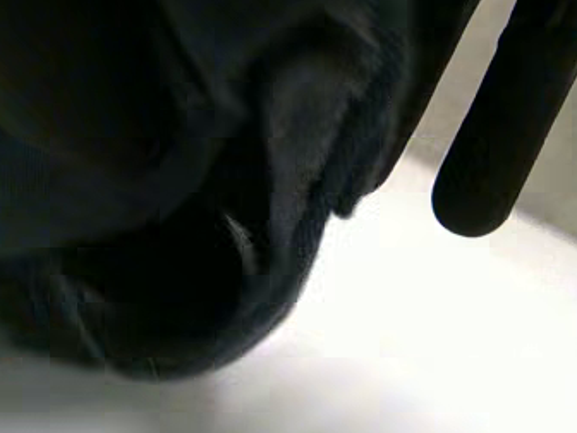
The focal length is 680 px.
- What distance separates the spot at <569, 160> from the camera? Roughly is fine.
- About 61 cm
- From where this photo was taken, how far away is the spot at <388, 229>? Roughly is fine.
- About 47 cm
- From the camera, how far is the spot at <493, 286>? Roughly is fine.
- About 43 cm
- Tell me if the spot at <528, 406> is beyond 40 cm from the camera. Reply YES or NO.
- NO
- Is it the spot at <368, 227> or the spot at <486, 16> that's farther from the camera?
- The spot at <486, 16>
